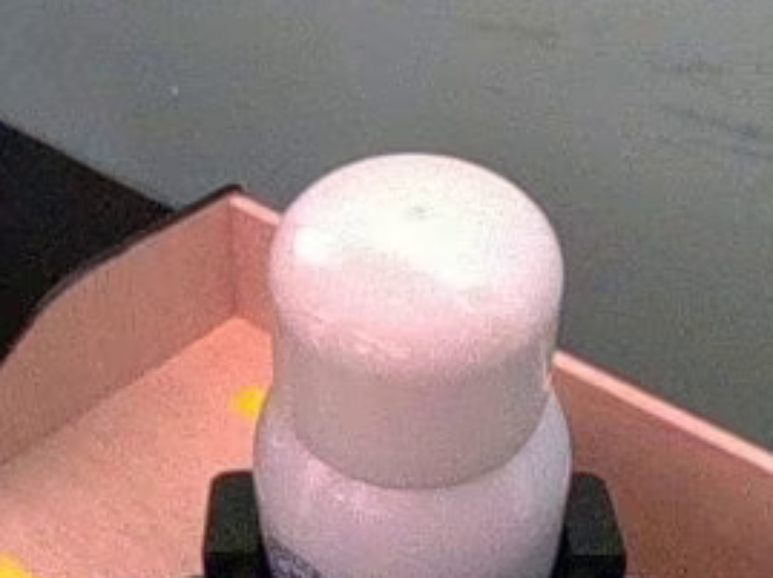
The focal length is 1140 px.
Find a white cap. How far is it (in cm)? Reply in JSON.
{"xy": [412, 268], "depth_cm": 12.1}
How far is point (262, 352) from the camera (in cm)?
42.3
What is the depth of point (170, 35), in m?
0.603
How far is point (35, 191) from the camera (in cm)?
67.7
